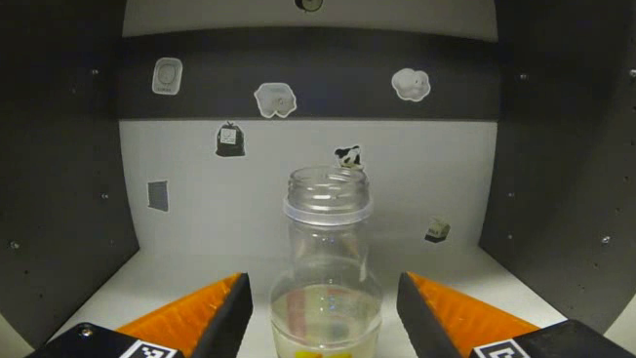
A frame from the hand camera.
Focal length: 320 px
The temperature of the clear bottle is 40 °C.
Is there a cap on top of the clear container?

No, its top is open.

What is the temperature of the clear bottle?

The clear bottle is at 40 °C.

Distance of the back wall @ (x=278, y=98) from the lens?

33.6 centimetres

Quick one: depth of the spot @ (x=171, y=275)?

34.6 centimetres

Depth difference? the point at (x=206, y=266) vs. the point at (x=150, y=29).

7.7 centimetres

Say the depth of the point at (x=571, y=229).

22.3 centimetres

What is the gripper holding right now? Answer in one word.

Nothing

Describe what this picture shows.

A clear bottle stands between two black and orange gripper fingers inside a box-like space with dark side panels and small stickers on the back wall.

